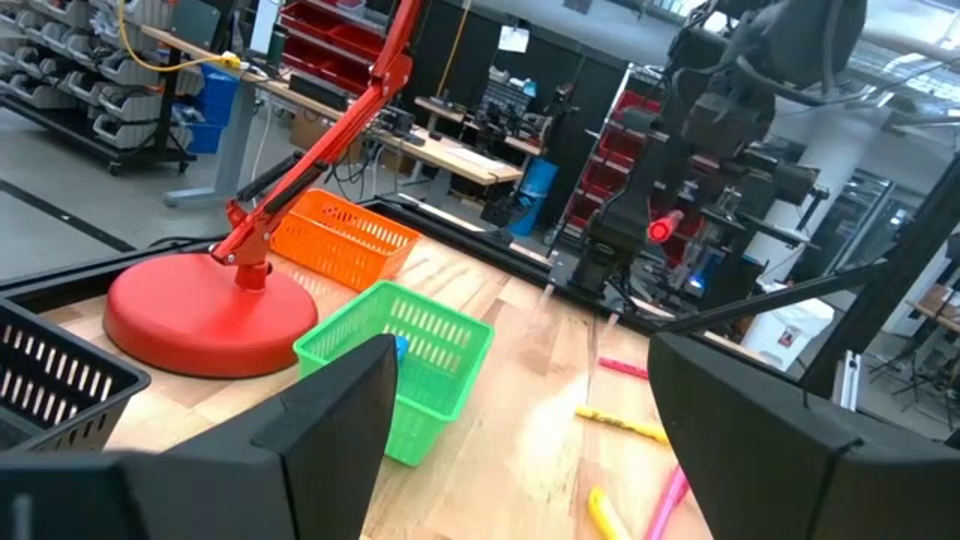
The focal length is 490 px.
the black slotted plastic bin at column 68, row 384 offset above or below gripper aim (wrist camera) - down 83 mm
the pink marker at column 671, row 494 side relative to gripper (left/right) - right
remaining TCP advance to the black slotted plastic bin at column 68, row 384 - 117 mm
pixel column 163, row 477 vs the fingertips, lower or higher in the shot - lower
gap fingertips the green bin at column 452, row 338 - 334 mm
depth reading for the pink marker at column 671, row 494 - 403 mm
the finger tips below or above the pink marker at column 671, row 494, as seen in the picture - above
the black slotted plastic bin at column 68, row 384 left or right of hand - left
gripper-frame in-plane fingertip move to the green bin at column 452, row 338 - left 40 mm, down 148 mm
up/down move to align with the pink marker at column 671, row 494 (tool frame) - down 255 mm
